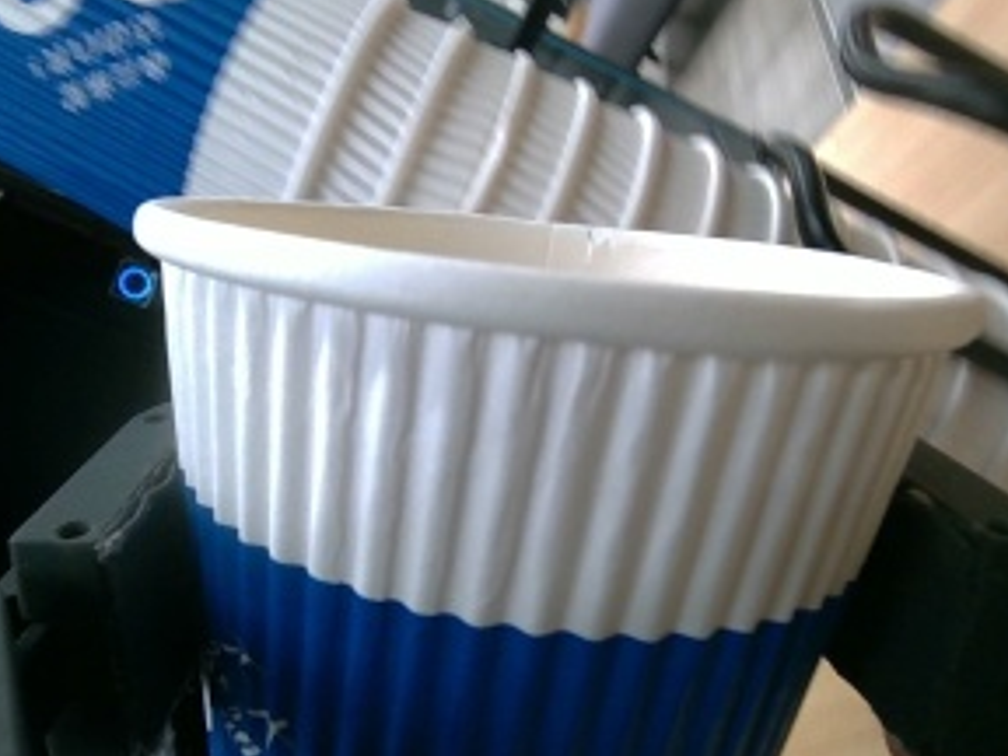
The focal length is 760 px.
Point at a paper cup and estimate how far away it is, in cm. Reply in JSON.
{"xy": [537, 558], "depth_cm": 5.6}
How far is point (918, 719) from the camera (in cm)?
7.2
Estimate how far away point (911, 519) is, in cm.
7.2
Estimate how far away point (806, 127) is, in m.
1.897
